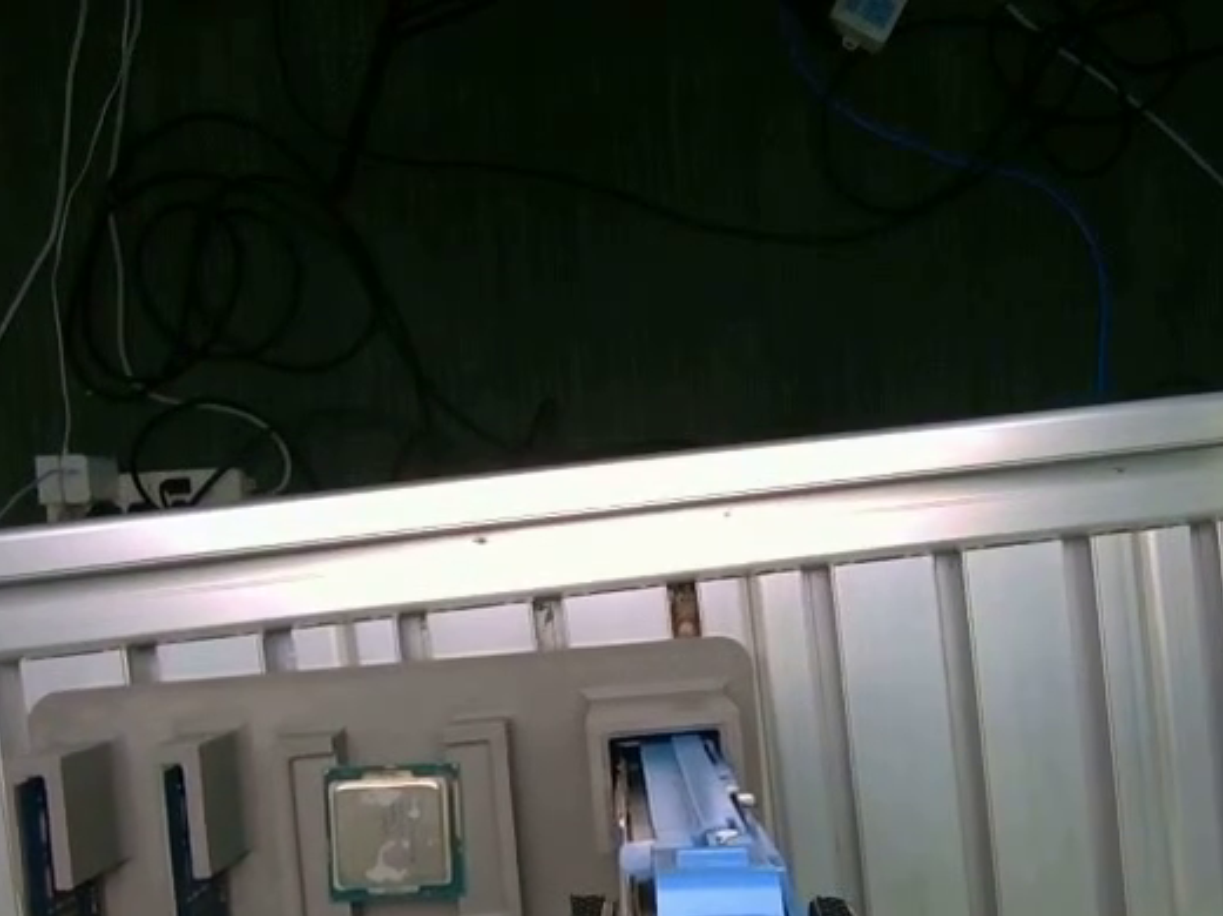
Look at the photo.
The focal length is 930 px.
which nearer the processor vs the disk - The disk
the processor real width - 0.036m
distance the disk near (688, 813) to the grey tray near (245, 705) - 0.155m
